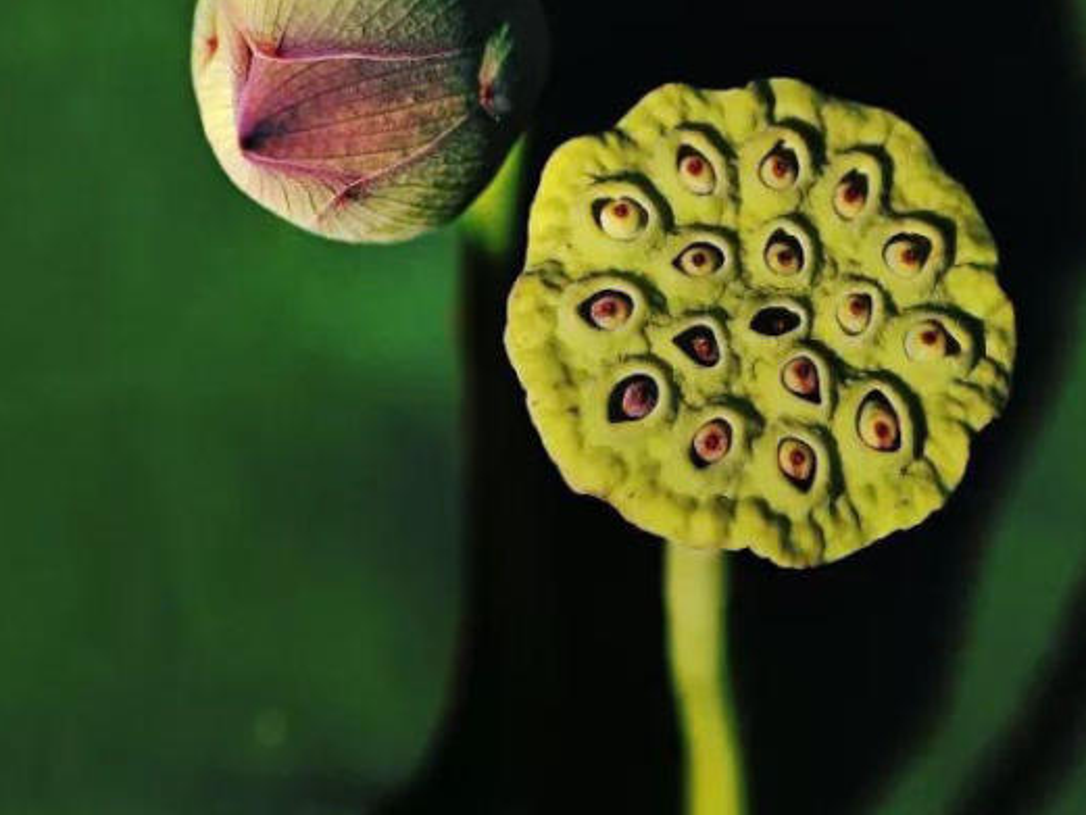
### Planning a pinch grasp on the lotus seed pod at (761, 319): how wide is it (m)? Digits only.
0.090

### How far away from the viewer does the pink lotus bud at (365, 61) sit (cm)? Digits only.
56.3

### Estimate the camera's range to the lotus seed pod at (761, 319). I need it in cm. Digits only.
58.4

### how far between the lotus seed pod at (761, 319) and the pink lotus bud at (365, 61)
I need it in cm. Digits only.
8.5

